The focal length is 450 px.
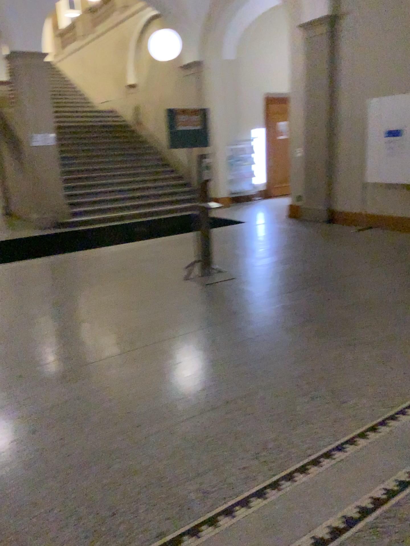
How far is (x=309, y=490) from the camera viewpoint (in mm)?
1868

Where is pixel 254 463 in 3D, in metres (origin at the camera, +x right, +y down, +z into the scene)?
(0.23, 0.89, 2.06)

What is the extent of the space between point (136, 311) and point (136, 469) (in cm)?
215

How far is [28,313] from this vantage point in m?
4.23

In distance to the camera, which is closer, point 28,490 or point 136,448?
point 28,490

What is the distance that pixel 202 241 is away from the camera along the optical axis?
4988mm

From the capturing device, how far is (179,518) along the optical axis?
177cm

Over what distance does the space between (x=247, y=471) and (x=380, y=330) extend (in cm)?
187

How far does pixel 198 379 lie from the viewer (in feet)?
9.34

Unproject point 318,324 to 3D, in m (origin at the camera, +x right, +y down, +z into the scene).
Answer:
(0.91, 0.46, 3.61)

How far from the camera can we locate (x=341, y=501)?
5.86 feet

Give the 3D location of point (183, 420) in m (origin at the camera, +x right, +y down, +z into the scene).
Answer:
(-0.11, 0.82, 2.42)

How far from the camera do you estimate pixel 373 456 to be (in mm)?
2012

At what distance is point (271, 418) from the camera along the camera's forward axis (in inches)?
94.4

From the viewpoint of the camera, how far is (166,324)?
12.5ft

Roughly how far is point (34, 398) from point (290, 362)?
5.35 feet

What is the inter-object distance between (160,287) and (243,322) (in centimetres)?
133

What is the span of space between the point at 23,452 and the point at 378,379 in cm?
201

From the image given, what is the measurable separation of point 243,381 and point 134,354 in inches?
34.6
